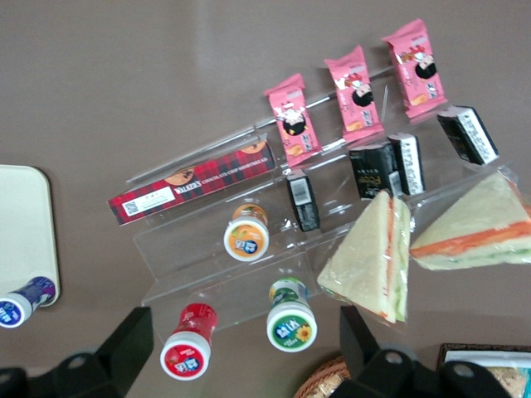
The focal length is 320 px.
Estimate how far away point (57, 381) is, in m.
0.088
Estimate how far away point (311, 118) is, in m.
0.518
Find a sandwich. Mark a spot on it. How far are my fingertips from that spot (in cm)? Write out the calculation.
Where the fingertips would meet: pixel (249, 309), depth ≈ 15.5 cm
Sandwich: pixel (484, 230), depth ≈ 33.4 cm
Forward = object depth - fingertip depth = 33.4 - 15.5 = 17.9 cm
Right of the fingertips ≈ 23.6 cm
Down from the fingertips ≈ -2.1 cm
Straight-line distance = √(forward² + right² + down²) = √(17.9² + 23.6² + (-2.1)²) = 29.7 cm
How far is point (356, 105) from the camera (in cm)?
45.4
